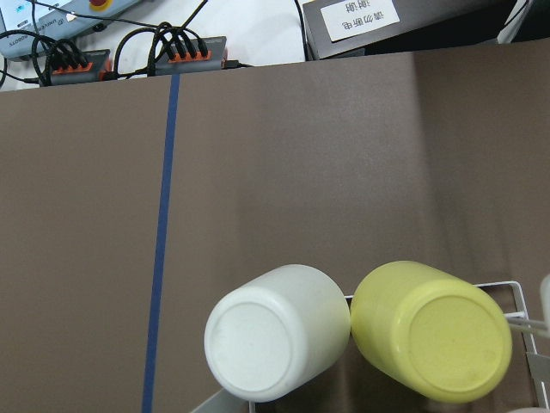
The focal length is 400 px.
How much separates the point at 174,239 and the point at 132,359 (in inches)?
4.56

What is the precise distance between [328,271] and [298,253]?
0.104ft

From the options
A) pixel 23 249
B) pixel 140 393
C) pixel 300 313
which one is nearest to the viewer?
pixel 300 313

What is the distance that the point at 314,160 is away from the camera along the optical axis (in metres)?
0.386

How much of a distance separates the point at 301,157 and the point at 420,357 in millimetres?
239

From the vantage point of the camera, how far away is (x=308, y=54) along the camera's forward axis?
519 millimetres

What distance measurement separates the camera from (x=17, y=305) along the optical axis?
1.312 feet

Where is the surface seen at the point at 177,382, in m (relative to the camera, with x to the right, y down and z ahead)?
(-0.088, 0.159, 0.356)

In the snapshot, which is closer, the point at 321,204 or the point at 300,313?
the point at 300,313

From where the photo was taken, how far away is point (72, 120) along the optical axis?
44.4cm

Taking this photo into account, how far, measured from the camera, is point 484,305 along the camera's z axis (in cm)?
18.7

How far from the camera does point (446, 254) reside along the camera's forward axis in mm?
345

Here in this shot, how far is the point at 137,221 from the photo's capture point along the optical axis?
401 millimetres

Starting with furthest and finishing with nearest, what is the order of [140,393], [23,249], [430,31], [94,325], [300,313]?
1. [430,31]
2. [23,249]
3. [94,325]
4. [140,393]
5. [300,313]

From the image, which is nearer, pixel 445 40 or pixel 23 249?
pixel 23 249

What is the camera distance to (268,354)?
19.8 cm

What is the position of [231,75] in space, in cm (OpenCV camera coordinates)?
(-4.8, -13.9, 42.5)

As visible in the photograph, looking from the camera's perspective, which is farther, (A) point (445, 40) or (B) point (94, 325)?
(A) point (445, 40)

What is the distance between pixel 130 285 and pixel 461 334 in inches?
11.97

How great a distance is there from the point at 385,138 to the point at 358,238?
101mm

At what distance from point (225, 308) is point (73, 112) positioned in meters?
0.351

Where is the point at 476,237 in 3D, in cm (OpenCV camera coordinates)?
(17.4, 2.8, 34.5)

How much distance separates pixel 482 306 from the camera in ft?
0.613
